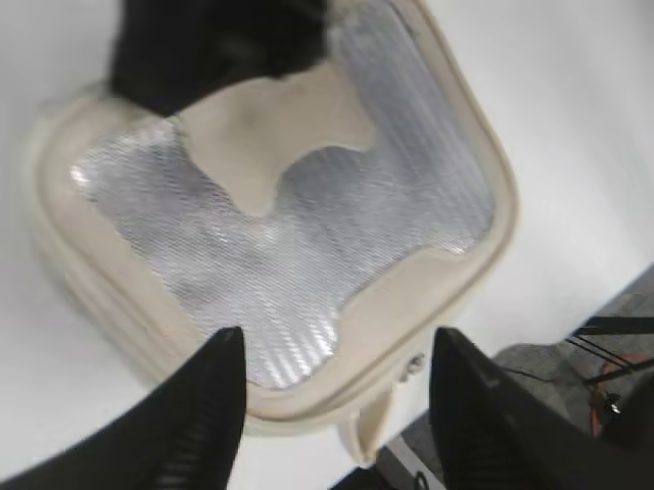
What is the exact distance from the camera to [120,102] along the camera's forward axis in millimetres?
183

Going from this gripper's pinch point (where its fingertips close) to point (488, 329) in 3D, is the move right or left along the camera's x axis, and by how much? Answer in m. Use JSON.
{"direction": "right", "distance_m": 0.122}

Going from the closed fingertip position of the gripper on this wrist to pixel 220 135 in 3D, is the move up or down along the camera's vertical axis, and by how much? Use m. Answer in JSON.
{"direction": "up", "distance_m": 0.072}

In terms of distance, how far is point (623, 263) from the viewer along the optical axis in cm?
44.8

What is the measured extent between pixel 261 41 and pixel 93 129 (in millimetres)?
68

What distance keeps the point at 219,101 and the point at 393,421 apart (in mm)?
267

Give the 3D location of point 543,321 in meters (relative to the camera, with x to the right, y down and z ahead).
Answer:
(0.174, 0.075, 0.408)

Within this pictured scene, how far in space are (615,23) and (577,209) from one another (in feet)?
0.639

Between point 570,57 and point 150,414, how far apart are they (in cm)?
48.5

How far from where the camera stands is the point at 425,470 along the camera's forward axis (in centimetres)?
94.0

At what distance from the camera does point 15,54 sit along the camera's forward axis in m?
0.292

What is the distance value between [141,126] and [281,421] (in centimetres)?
12.4

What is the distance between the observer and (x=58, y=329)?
28.1 cm

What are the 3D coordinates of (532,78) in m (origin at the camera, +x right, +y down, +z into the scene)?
(0.177, -0.129, 0.436)

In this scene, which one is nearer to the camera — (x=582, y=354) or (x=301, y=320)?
(x=301, y=320)

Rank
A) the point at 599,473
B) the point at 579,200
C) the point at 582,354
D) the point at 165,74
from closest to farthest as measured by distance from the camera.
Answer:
the point at 599,473 → the point at 165,74 → the point at 579,200 → the point at 582,354

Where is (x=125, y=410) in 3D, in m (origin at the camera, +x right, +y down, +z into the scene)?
(-0.115, 0.104, 0.289)

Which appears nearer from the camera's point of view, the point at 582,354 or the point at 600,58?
the point at 600,58

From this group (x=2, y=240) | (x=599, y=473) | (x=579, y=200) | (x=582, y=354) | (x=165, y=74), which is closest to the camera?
(x=599, y=473)

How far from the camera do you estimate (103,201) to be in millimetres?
180

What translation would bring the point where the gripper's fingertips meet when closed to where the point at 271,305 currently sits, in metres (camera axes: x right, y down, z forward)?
(-0.025, -0.005, 0.078)

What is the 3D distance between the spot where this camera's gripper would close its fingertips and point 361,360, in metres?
0.093

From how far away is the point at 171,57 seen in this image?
0.178 metres

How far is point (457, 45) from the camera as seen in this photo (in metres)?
0.410

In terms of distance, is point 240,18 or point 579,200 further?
point 579,200

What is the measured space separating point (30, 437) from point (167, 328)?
153mm

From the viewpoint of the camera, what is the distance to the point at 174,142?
0.191 meters
